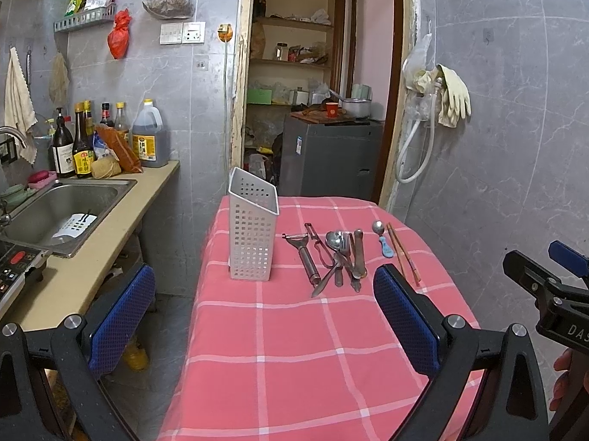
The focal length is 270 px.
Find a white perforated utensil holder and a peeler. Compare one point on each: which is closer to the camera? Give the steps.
White perforated utensil holder: at (253, 234), depth ≈ 40.4 cm
Peeler: at (305, 256), depth ≈ 50.0 cm
Comparison: 40.4 < 50.0
Closer to the camera: white perforated utensil holder
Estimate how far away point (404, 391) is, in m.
0.22
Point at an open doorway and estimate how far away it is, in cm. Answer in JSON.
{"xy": [320, 63], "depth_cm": 206.5}
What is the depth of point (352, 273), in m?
0.45
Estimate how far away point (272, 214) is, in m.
0.39
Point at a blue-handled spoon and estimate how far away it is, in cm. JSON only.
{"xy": [383, 241], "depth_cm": 54.5}
